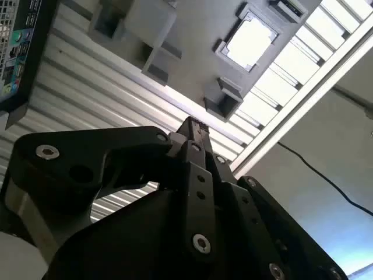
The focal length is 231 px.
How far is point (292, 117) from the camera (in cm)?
35.1
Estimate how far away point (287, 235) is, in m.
0.093
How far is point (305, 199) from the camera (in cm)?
95.4
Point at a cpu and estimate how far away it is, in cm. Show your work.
Position in the image: (250, 41)
Edges: (235, 31), (262, 53)
Apparent span = √((262 − 235)² + (53 − 31)²) = 35 px
Actual span ≈ 4.2 cm
Depth = focal length × actual span / apparent span = 231 × 4.2 / 35 = 27.7 cm
